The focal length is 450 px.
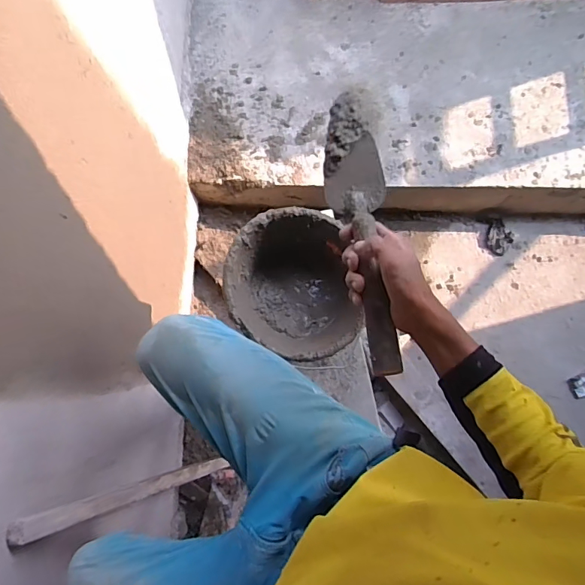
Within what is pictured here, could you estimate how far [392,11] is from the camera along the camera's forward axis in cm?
181.0

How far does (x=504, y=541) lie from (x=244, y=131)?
5.630 feet

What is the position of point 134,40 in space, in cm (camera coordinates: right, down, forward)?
(-47.8, -76.5, 136.2)

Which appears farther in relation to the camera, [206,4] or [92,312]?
[206,4]

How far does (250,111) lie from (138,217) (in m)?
0.741

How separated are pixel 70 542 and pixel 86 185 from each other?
772 mm

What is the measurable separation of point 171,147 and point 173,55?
0.300 m

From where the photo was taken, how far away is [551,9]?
1870 mm

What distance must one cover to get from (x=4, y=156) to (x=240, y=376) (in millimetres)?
516

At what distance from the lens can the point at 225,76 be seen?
1.792 m

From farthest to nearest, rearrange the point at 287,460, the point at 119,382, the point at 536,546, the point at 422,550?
the point at 119,382 > the point at 287,460 > the point at 422,550 > the point at 536,546

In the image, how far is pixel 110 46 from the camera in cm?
135.1

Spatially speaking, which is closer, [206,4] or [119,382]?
[119,382]

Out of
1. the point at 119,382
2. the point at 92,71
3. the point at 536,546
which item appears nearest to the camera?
the point at 536,546

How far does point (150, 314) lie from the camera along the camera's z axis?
1.349m

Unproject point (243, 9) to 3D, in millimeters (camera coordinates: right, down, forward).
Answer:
(-201, -1156, 1832)

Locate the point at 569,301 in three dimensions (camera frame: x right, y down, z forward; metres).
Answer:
(1.150, 0.039, 1.862)

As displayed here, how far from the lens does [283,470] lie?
1.898ft

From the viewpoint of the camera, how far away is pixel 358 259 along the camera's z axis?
0.508 m

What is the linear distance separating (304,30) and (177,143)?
71.6cm

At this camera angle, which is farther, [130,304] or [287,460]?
[130,304]

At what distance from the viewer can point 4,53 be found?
0.702 meters

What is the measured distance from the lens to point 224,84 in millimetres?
1783
